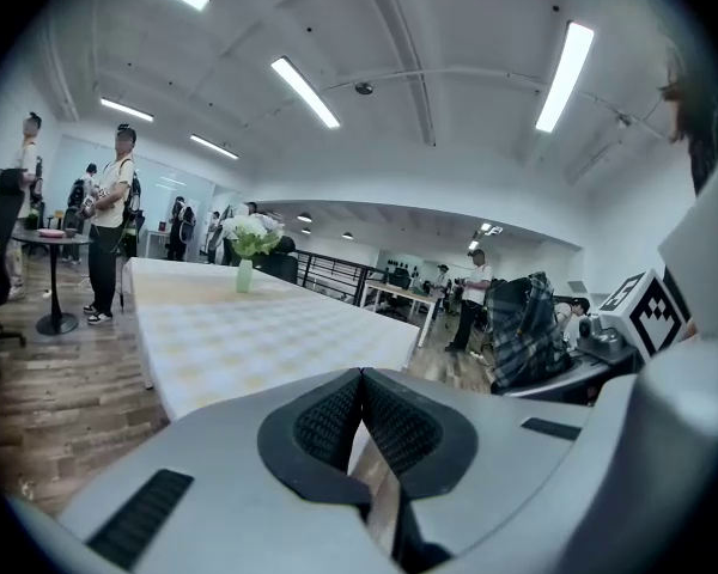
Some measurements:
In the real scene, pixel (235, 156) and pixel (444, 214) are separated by 5.58 m, point to point.
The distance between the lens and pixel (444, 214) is 3.20 m.
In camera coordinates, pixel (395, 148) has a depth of 3.34 m.
